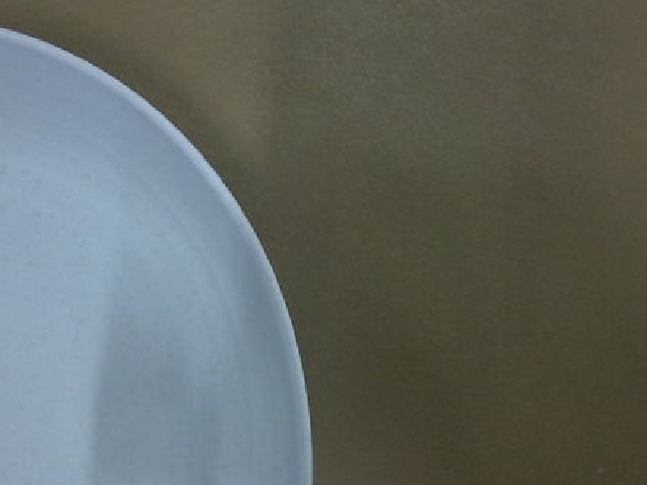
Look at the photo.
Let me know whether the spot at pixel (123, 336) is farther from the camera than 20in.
No
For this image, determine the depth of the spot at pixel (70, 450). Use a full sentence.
Along the camera's viewing axis, the spot at pixel (70, 450) is 7.3in out.
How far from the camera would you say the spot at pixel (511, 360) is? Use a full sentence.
The camera sees the spot at pixel (511, 360) at a depth of 7.4in.
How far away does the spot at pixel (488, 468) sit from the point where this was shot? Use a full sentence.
Relative to the camera, the spot at pixel (488, 468) sits at a depth of 7.3in.
